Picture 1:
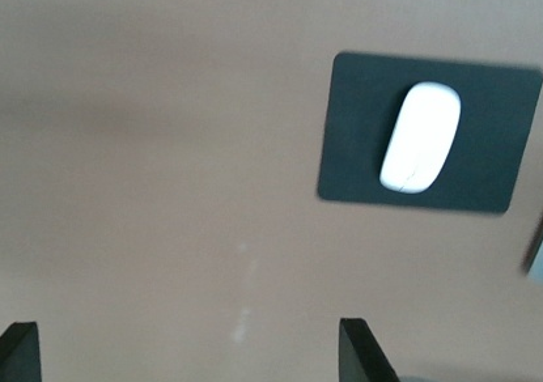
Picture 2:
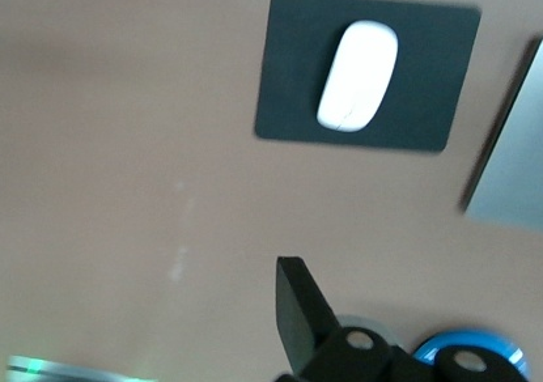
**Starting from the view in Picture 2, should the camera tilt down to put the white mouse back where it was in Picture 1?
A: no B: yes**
A: no

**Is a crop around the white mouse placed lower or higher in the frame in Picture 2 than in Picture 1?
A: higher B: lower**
A: higher

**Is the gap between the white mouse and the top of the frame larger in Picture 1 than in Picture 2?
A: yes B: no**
A: yes

